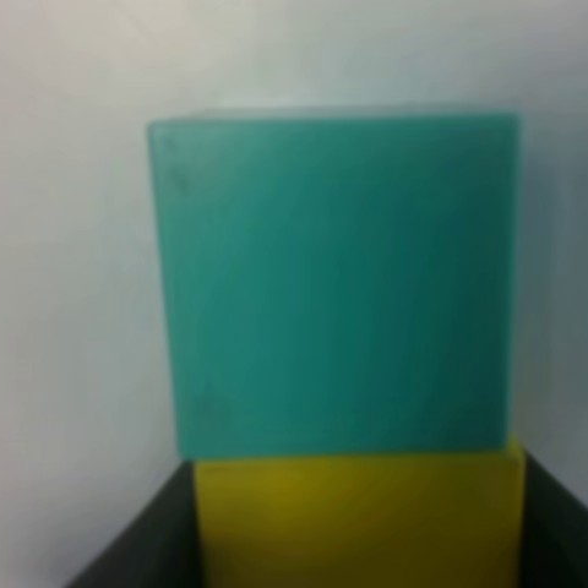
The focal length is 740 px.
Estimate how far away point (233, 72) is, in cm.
11.1
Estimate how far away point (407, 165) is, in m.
0.081
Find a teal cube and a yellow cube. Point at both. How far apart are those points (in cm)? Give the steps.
Teal cube: pixel (335, 282), depth: about 8.6 cm
Yellow cube: pixel (360, 515), depth: about 9.7 cm
Offset across the image: about 3.0 cm
Depth offset = 9.7 - 8.6 = 1.1 cm
Distance = sqrt(offset across the image^2 + depth offset^2) = sqrt(3.0^2 + 1.1^2) = 3.2 cm
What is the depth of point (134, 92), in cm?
11.0
